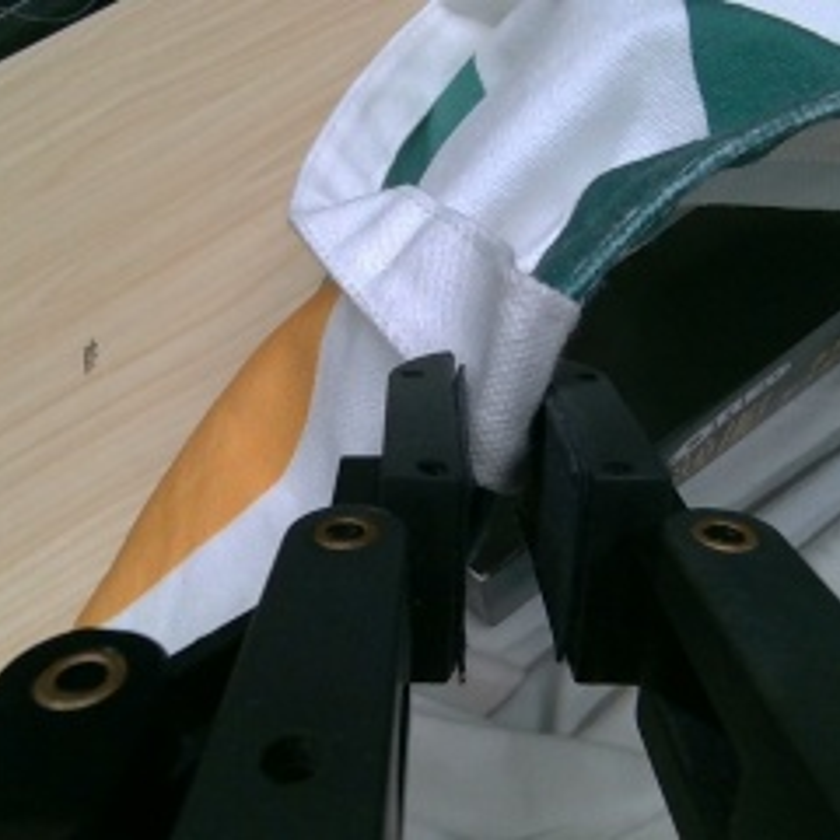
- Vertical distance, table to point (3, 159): 0.0 cm
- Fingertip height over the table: 12.5 cm
